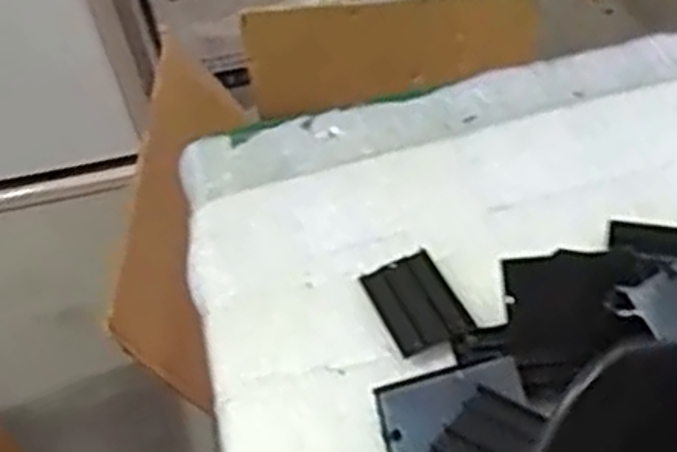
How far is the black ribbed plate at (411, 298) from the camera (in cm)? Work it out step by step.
Edges: (400, 258), (452, 346)
Real size: about 4.7 cm
Size in pixels = sqrt((452 - 400)^2 + (346 - 258)^2) = 102 px
Focal length: about 980 px
Distance = focal length * real size / size in pixels = 980 * 4.7 / 102 = 45.2 cm
